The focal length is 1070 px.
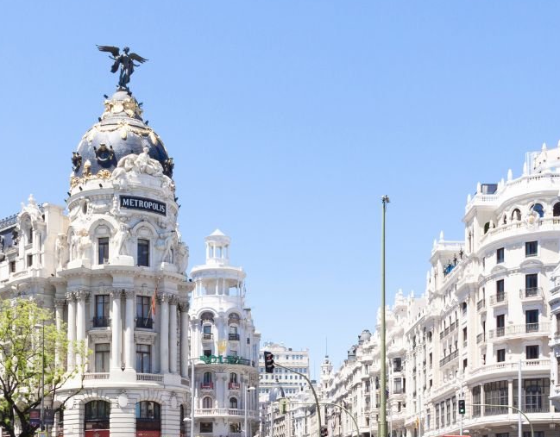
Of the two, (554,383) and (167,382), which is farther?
(167,382)

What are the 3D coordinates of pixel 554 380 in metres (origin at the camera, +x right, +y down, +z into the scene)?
(15.96, 9.43, 61.88)

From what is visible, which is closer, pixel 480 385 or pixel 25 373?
pixel 25 373

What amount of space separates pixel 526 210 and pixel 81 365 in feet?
110

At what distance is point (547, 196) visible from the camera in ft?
252

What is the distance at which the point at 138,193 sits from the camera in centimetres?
7884

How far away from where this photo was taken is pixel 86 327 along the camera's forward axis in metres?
78.2

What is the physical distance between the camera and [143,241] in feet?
261

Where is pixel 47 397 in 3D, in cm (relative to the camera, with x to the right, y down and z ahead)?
(-1661, 1284, 7648)

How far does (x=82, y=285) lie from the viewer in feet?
257

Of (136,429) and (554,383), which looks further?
(136,429)

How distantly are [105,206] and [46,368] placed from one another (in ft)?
47.7

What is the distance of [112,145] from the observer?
80.2m

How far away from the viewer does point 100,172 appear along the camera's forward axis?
79.1m

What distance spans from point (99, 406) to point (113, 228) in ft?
42.2

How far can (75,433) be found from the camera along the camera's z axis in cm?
7651

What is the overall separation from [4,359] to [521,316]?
118ft

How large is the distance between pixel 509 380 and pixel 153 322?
86.1ft

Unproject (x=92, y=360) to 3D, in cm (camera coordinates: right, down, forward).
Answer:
(-1362, 1035, 7777)

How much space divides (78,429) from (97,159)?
19.9m

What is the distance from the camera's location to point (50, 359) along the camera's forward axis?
6794 centimetres
